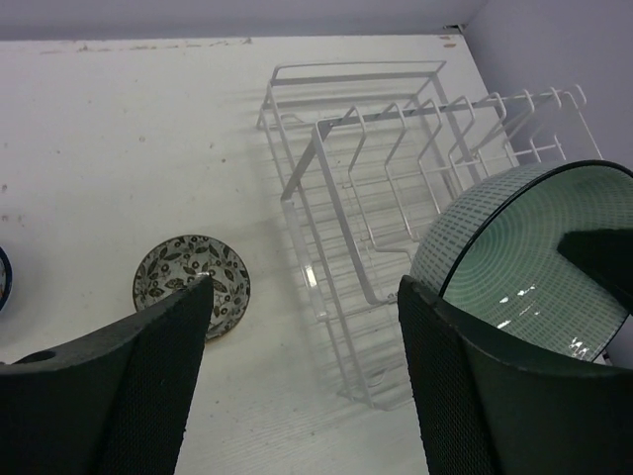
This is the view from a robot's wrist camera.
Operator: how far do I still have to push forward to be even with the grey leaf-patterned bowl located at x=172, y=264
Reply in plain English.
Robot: 0.192 m or so.
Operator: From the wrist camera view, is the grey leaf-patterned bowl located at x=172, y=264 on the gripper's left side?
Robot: yep
